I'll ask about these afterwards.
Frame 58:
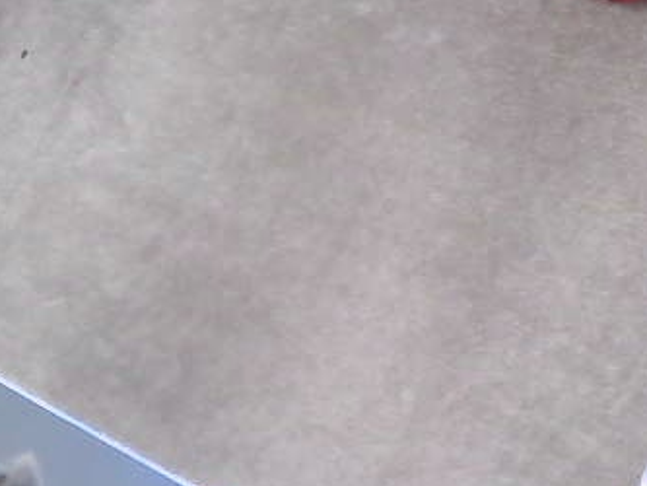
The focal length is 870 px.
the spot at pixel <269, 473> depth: 34.6 cm
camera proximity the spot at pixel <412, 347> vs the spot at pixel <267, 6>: the spot at pixel <412, 347>
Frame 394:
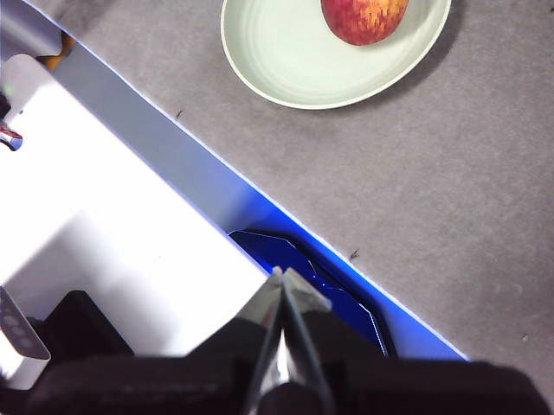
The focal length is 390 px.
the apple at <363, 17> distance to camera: 29.7 cm
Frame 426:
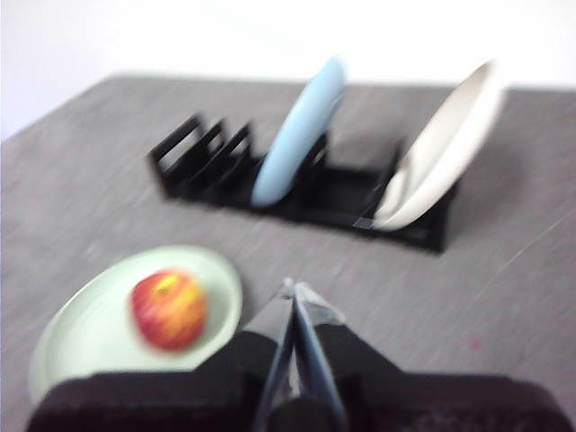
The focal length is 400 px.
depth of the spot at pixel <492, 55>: 68.4 cm
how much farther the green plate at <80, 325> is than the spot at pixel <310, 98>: 5.9 cm
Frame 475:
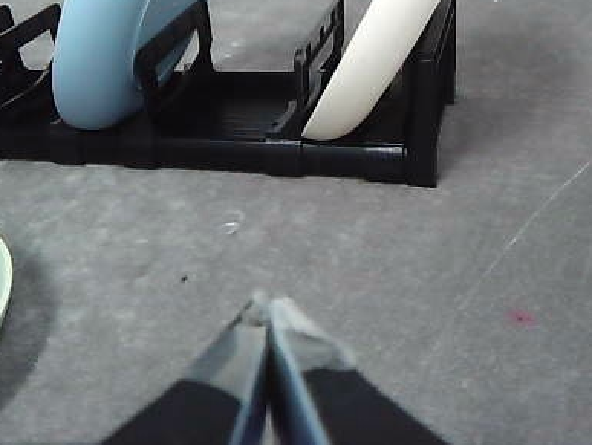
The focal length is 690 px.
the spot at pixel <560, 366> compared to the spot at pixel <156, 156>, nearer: the spot at pixel <560, 366>
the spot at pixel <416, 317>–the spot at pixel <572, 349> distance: 6.3 cm
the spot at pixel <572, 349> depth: 28.4 cm
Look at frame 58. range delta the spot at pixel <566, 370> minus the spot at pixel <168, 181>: -10.0 cm
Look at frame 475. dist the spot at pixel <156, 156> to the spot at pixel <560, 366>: 26.9 cm
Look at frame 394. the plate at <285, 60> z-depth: 36.5 cm
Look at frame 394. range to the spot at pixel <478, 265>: 28.5 cm
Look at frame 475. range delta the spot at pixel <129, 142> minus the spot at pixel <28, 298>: 8.6 cm
